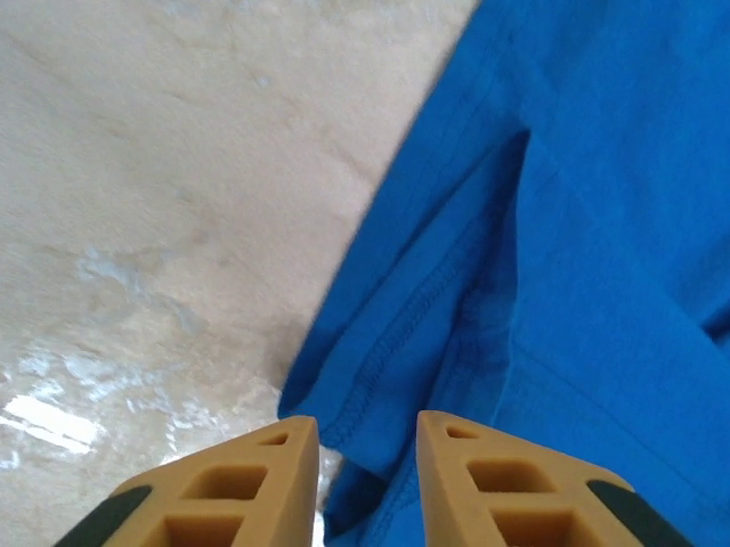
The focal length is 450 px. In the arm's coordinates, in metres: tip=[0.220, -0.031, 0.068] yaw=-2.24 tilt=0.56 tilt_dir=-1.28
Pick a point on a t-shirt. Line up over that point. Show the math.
T-shirt: pixel (570, 228)
Spot straight below the gripper: (311, 378)
Offset right in the picture: about 0.103 m
Offset up in the picture: about 0.051 m
Picture right, in the arm's axes = (cos(yaw), sin(yaw)) = (cos(-2.24), sin(-2.24)) = (-0.620, -0.784)
Picture up, in the arm's axes = (-sin(yaw), cos(yaw)) = (0.784, -0.620)
Move = offset right * picture right + offset up * picture up = 0.103 * (-0.620, -0.784) + 0.051 * (0.784, -0.620) = (-0.024, -0.112) m
Target = tip + move = (0.220, -0.031) + (-0.024, -0.112) = (0.196, -0.143) m
Distance to move = sqrt((-0.024)^2 + (-0.112)^2) = 0.115 m
Already lined up (within 0.02 m)? 0.115 >= 0.02, so no
